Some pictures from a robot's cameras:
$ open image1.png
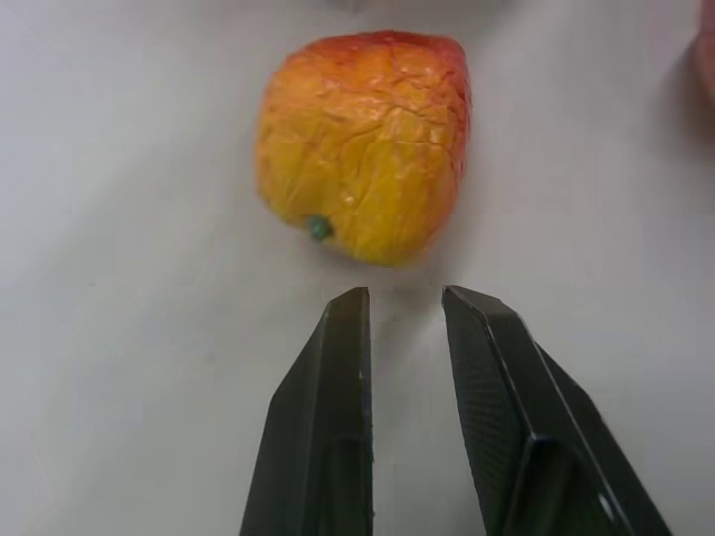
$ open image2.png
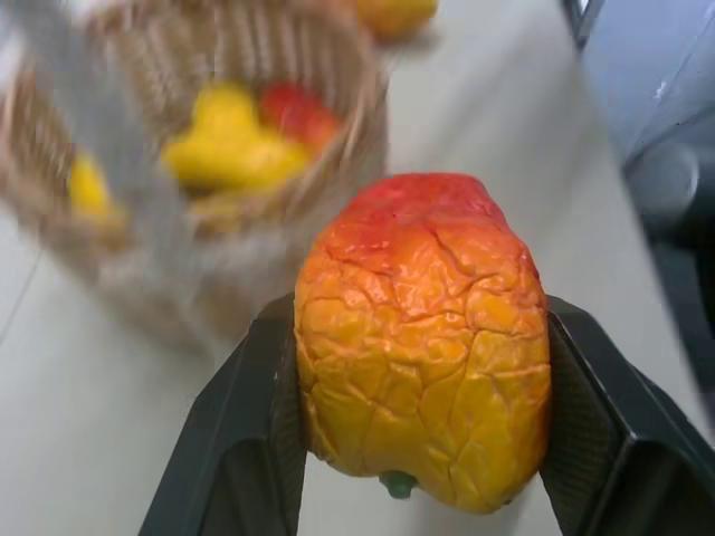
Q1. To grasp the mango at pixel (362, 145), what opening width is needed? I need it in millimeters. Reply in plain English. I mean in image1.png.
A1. The mango at pixel (362, 145) is approximately 49 mm in width.

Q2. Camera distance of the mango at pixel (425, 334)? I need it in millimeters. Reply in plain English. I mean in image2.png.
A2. Measured from the camera, the mango at pixel (425, 334) is 64 mm away.

